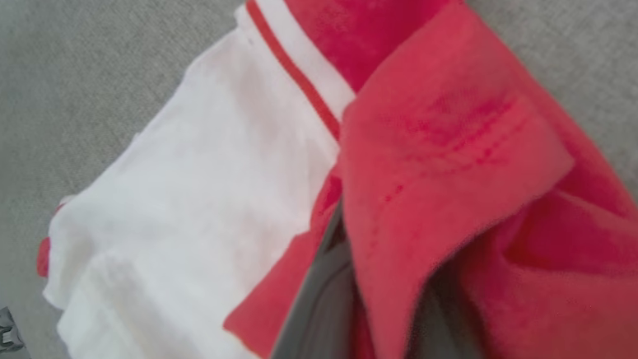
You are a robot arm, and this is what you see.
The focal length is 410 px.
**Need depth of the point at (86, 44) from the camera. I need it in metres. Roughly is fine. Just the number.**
0.17

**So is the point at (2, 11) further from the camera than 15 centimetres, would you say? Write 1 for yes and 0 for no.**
1

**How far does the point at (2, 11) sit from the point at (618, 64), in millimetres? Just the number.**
245

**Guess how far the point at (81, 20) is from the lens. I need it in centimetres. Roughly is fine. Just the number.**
17

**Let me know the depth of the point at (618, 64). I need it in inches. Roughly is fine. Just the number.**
3

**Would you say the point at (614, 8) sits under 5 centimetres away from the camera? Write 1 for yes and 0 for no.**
0

